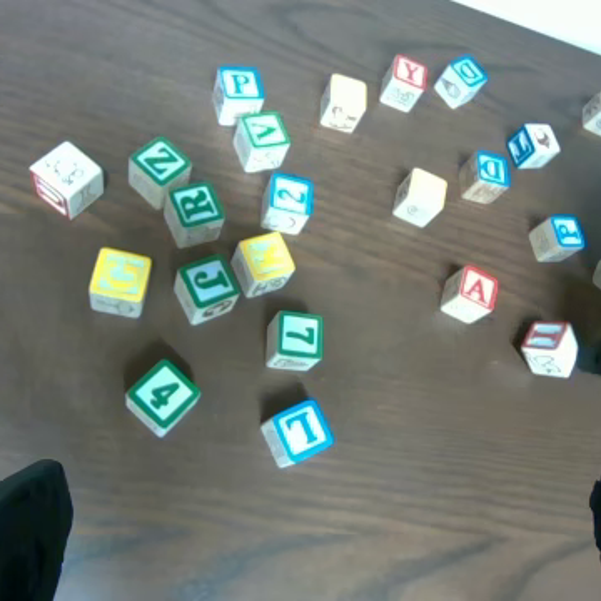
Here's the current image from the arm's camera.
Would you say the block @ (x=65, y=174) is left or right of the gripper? left
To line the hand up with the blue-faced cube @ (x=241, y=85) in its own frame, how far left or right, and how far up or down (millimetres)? left 65, up 39
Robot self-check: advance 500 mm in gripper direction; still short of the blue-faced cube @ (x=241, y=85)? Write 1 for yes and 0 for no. 0
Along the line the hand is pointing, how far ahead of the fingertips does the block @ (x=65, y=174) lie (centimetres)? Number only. 26.3
